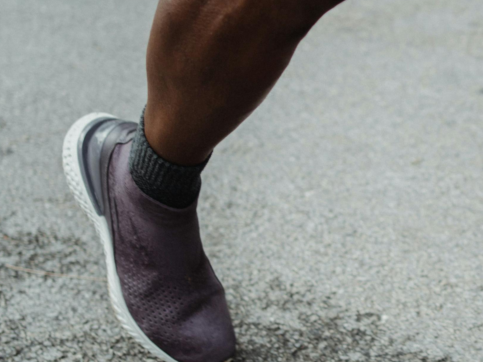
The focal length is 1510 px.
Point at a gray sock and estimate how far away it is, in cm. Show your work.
Location: (163, 174)
Opposite edges: (131, 147), (194, 201)
Apparent size = √((194 − 131)² + (201 − 147)²) = 83 px
True size ≈ 7.6 cm
Distance from the camera = focal length × true size ÷ apparent size = 1510 × 7.6 ÷ 83 = 138.3 cm
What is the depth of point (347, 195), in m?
1.873
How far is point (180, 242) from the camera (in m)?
1.449
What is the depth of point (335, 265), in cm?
170.0
